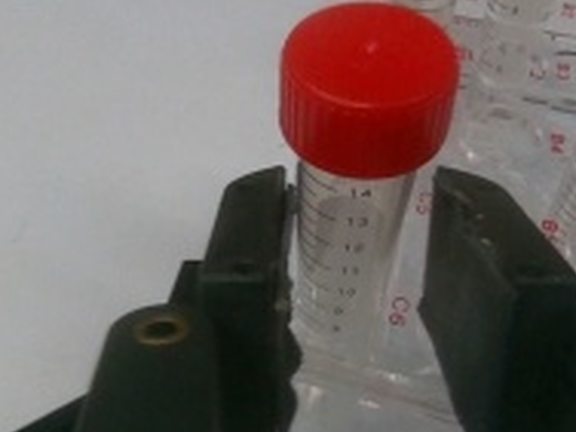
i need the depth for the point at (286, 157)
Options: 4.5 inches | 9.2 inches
9.2 inches
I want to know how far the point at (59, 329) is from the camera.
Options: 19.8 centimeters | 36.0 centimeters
19.8 centimeters
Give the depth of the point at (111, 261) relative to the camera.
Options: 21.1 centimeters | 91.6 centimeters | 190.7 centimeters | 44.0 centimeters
21.1 centimeters
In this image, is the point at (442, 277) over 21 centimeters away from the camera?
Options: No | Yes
No
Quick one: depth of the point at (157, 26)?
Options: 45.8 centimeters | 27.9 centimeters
27.9 centimeters
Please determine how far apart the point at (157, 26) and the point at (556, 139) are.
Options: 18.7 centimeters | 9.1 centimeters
18.7 centimeters
